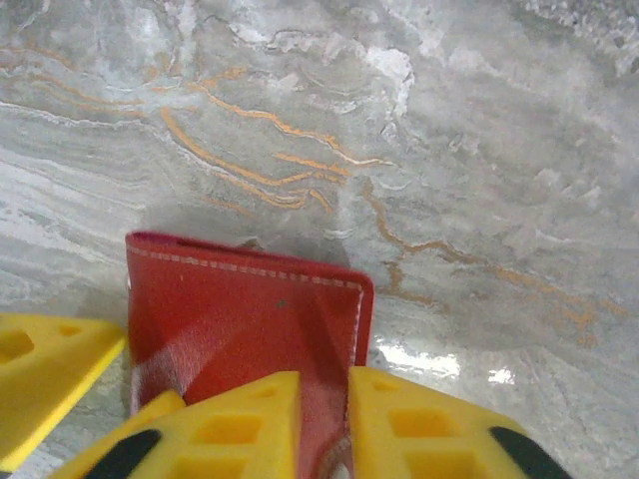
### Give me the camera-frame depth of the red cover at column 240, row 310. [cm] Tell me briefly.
It's 11.7 cm away.

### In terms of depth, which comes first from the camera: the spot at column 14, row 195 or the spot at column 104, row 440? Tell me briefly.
The nearer one is the spot at column 104, row 440.

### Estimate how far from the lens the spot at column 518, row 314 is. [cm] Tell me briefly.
Approximately 10.9 cm.

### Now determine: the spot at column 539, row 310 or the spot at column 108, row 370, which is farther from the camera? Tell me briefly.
The spot at column 108, row 370, it's more distant.

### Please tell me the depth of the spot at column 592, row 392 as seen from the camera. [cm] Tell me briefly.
Depth: 10.9 cm.

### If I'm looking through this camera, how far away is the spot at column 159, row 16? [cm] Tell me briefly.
Depth: 11.4 cm.

